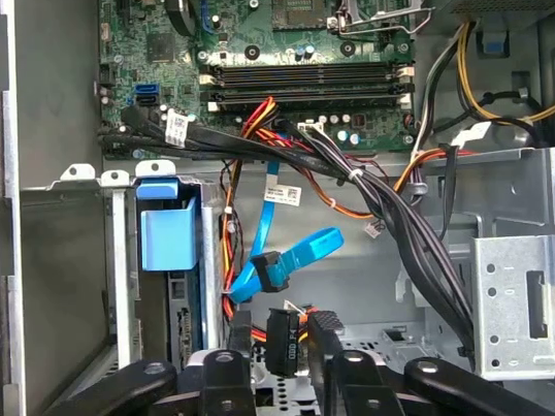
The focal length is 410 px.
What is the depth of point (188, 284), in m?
0.183
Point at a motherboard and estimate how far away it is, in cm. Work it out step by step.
Position in the image: (227, 13)
Edges: (100, 37), (411, 37)
Size in the image = 411 − 100 = 311 px
Actual size ≈ 24.2 cm
Distance = focal length × actual size ÷ size in the image = 410 × 24.2 ÷ 311 = 31.9 cm
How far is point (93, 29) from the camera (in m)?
0.313
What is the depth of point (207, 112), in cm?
31.8
